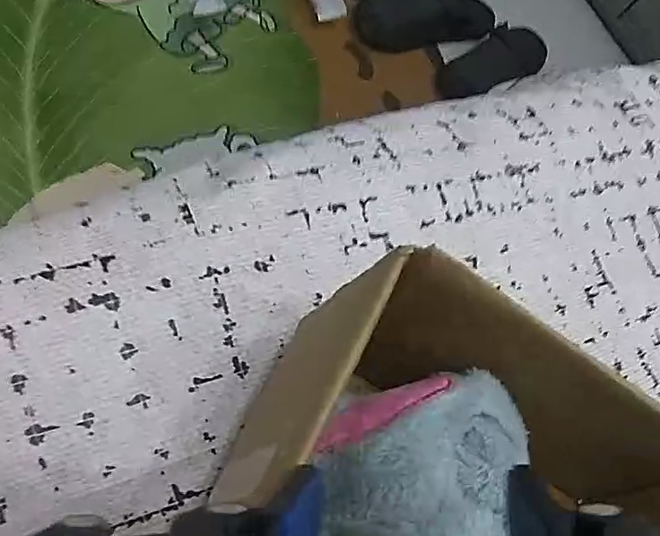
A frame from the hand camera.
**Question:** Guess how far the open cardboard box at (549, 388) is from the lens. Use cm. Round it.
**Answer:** 23

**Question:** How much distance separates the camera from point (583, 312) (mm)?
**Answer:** 339

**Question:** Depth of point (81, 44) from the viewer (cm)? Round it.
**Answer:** 84

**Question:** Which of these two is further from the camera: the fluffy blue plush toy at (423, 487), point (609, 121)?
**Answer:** point (609, 121)

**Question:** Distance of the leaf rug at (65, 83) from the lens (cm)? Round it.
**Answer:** 81

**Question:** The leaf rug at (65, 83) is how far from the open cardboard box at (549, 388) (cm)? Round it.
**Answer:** 78

